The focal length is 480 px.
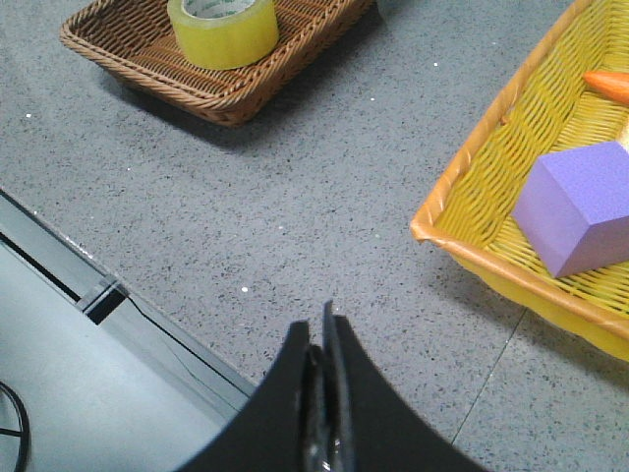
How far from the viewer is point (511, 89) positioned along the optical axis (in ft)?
1.270

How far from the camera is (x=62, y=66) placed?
1.887 ft

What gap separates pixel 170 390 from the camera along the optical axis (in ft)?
3.890

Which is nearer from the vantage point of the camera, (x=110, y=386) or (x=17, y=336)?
(x=110, y=386)

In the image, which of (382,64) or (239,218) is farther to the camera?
(382,64)

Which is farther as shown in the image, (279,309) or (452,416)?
(279,309)

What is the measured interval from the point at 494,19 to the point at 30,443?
128.8 centimetres

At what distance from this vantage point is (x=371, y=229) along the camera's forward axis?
394 mm

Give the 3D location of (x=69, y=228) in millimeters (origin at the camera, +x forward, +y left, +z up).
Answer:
(424, 210, -4)

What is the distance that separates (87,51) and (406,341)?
39.6cm

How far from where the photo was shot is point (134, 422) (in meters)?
1.151

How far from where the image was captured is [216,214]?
41.8cm

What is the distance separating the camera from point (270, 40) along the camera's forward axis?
52.1 cm

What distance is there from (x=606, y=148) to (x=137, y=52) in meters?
0.479

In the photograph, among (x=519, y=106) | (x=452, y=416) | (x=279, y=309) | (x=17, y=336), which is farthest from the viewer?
(x=17, y=336)

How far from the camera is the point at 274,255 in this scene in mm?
387

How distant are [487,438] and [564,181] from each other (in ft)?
0.540

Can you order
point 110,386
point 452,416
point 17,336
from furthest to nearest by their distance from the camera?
point 17,336 → point 110,386 → point 452,416

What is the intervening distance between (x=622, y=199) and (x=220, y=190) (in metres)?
0.304

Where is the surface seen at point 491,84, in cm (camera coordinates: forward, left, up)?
(49.0, -18.2, 14.1)

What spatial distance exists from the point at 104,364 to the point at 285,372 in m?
1.311

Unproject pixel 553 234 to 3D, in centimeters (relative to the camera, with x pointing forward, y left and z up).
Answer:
(31.7, -15.8, -0.6)

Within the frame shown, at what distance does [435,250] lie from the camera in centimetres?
37.6
